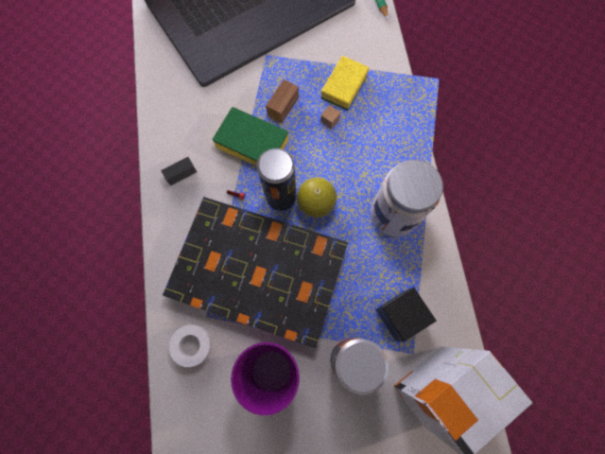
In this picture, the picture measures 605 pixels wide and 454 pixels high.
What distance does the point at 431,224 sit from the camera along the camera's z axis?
0.658m

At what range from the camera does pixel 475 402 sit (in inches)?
17.00

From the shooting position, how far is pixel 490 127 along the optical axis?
1.600 meters

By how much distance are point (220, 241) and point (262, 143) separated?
0.183m

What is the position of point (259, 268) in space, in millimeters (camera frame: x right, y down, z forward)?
(-68, 65, 613)

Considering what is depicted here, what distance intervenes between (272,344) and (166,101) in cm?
49.0

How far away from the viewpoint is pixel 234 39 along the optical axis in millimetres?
745

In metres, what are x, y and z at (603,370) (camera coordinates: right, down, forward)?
(1.042, 0.496, 1.351)

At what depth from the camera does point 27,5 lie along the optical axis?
1782 mm

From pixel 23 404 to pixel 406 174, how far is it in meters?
1.522

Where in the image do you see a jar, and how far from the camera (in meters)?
(406, 197), 0.525 meters

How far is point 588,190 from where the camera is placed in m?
1.524

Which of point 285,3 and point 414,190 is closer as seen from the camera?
point 414,190

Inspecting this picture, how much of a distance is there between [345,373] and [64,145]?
5.241ft

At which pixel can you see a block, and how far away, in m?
(406, 315), 0.563 m

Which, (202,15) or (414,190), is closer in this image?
(414,190)

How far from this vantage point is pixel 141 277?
144.9 centimetres

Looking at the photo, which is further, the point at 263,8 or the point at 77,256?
the point at 77,256

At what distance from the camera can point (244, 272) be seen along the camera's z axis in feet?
2.006
